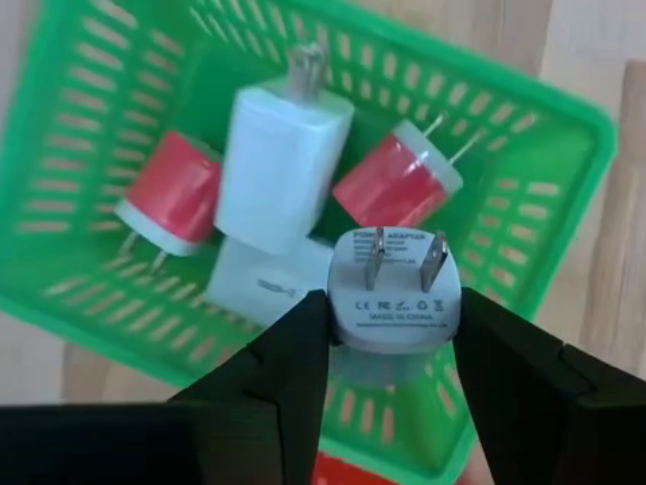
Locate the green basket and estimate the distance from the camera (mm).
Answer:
[78, 121], 147 mm

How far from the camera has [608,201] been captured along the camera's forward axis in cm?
16.2

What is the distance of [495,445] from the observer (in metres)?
0.079

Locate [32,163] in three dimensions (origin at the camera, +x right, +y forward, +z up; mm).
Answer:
(-86, 138, 24)

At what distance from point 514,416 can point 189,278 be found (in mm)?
137

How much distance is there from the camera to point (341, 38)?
0.411ft

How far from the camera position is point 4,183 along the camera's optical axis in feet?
0.436

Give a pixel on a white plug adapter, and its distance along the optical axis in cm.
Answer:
(396, 288), 9.3 cm

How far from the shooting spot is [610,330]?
16.7 cm

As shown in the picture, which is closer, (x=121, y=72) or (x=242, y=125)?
(x=242, y=125)

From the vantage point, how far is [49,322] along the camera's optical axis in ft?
0.438

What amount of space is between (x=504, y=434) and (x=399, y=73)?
102 millimetres

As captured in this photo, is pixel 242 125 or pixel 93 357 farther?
pixel 93 357

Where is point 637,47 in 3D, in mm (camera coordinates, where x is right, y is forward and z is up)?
(117, 153, 73)

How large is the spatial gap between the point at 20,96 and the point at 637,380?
15.9 cm

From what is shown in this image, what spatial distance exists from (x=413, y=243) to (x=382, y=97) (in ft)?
0.234

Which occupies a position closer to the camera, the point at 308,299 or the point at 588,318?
the point at 308,299

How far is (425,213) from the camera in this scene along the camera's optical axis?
14.6 centimetres

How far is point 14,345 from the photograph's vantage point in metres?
0.203
